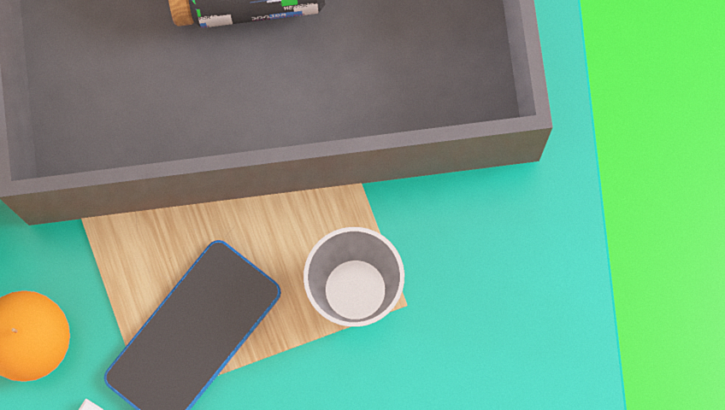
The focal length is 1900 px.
**What is the depth value of the cup seen at (354, 277) (m)? Digits only.**
1.46

**I'd like to know which is nearer the camera: the phone seen at (193, 331) or pixel (669, 240).**
phone seen at (193, 331)

**What's the camera depth reading for pixel (584, 330) (m)? Digits only.**
1.45

**Let me check the distance from the phone seen at (193, 331) to the cup seen at (354, 277). (Unit: m) Digits only.**
0.13

**Would you say pixel (477, 359) or pixel (611, 112) is farther from the camera?**
pixel (611, 112)

**When you look at this picture and think about how far things are from the camera, which would you say is nearer, pixel (159, 201) or pixel (686, 37)?**
pixel (159, 201)

**From where this photo was taken, how far away is pixel (258, 271) (m)? Digits only.**
1.45

**From pixel (258, 271), how far is pixel (669, 240) (m)? Digits only.**
1.03

